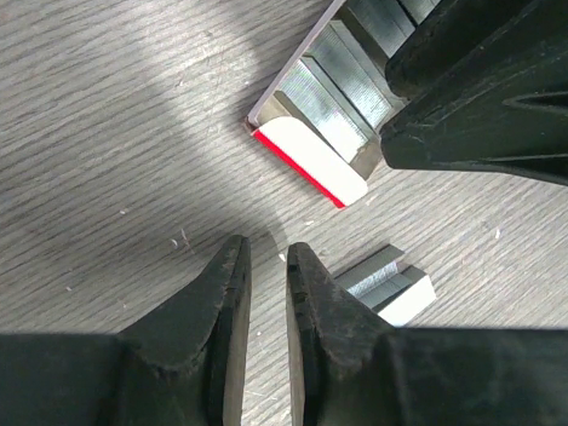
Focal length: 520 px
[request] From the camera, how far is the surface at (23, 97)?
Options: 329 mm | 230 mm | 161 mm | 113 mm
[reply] 113 mm
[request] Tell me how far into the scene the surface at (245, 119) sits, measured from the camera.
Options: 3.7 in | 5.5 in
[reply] 5.5 in
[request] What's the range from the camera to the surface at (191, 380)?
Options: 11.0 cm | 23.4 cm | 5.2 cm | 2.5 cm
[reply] 5.2 cm
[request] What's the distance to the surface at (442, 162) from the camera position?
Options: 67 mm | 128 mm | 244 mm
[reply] 128 mm
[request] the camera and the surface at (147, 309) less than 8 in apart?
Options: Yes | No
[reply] Yes
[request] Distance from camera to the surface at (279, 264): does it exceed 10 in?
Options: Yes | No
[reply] No
